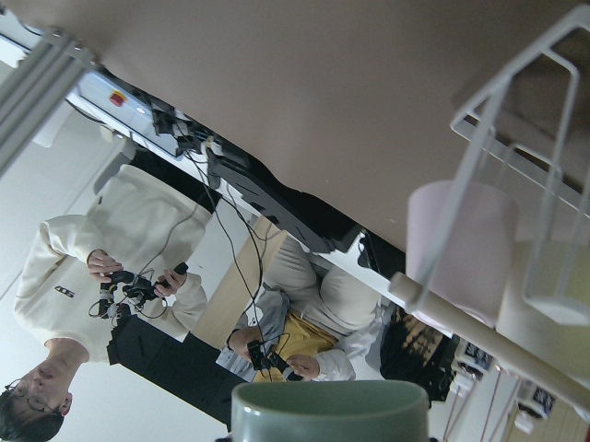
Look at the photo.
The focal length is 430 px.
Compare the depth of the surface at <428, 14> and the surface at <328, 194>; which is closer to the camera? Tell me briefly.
The surface at <428, 14> is nearer.

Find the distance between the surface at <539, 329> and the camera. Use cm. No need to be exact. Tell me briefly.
Looks like 28 cm.

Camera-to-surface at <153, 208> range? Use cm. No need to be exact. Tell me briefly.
150 cm, roughly.

